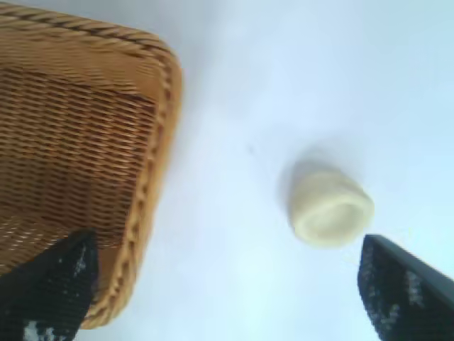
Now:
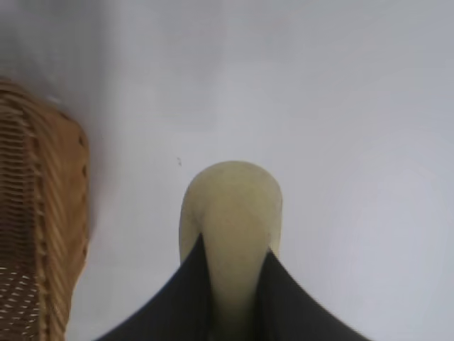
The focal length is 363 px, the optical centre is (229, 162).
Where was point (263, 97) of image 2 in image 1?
[332, 89]
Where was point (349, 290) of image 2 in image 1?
hidden
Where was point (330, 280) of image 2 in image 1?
hidden
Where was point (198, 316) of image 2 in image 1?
on the gripper
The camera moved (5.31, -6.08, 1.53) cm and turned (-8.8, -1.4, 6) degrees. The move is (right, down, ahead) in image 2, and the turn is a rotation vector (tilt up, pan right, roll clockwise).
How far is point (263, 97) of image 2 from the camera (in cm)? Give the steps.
In image 1: (332, 89)
Lens distortion: small
Without the rotation = (332, 89) rotated by (8.8, 1.4, -6) degrees = (335, 16)
Shift in y = 16 - 97 = -81 px
Pixels from centre = 16 - 162 = -146 px
Depth = (focal length * move down - pixels from centre * move ahead) / shift = (363 * (-6.08) - (-146) * 1.53) / (-81) = (-2207.04 - (-223.38)) / (-81) = -1983.66 / (-81) = 24.5 cm
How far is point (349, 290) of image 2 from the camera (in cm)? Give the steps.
In image 1: hidden, so can't triangulate
Depth ≈ 26.5 cm
